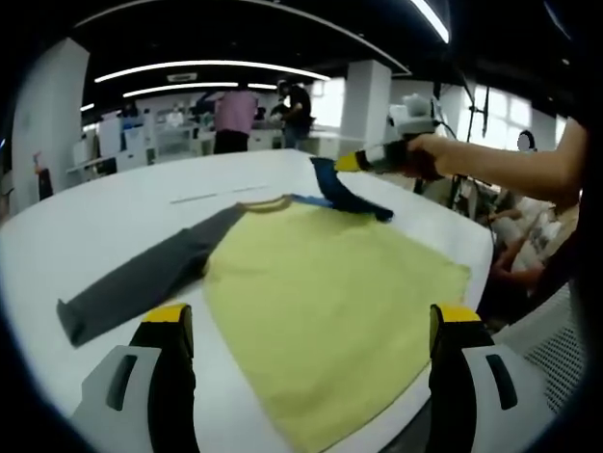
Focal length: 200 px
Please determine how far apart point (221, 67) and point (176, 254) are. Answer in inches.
Approximately 252.4in.
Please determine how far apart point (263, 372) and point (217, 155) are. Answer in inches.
Approximately 40.5in.
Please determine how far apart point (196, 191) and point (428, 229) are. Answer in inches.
Approximately 23.8in.
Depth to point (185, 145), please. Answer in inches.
That's 73.8in.
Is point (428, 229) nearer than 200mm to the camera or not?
no
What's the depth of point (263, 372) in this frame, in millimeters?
Roughly 147mm from the viewpoint.
